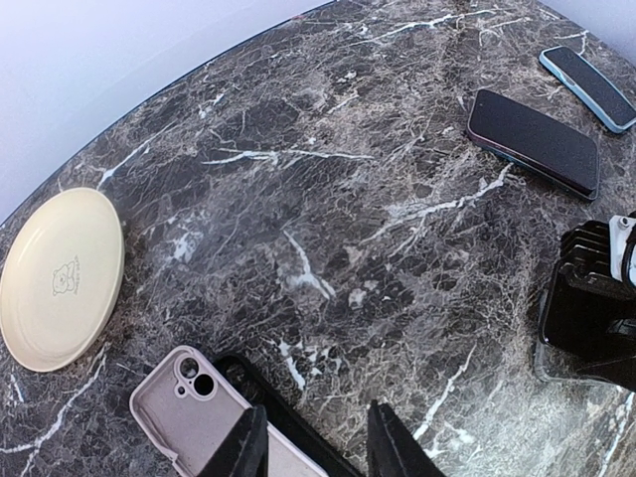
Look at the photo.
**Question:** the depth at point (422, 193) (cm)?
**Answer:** Approximately 28.5 centimetres.

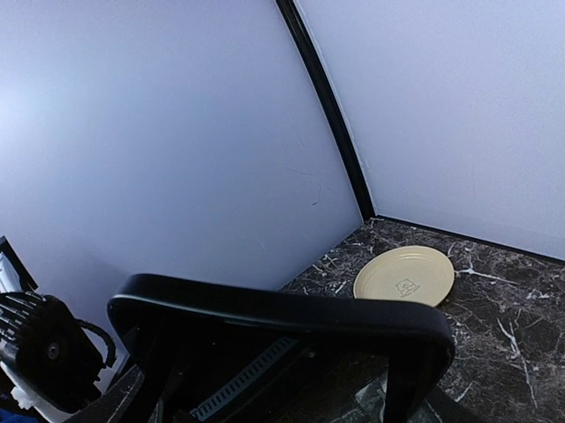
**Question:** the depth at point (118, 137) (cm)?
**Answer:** Approximately 54.5 centimetres.

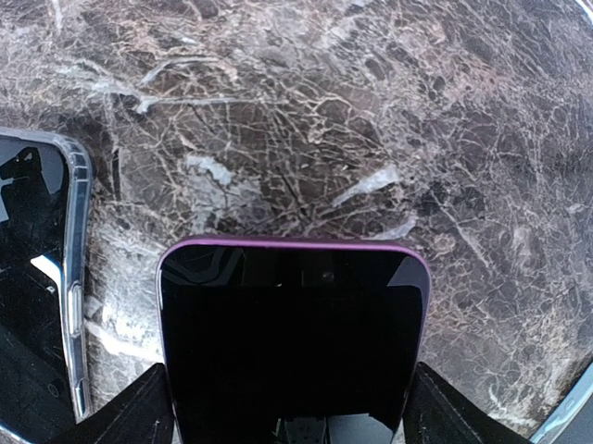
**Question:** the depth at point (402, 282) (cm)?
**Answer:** Approximately 8.3 centimetres.

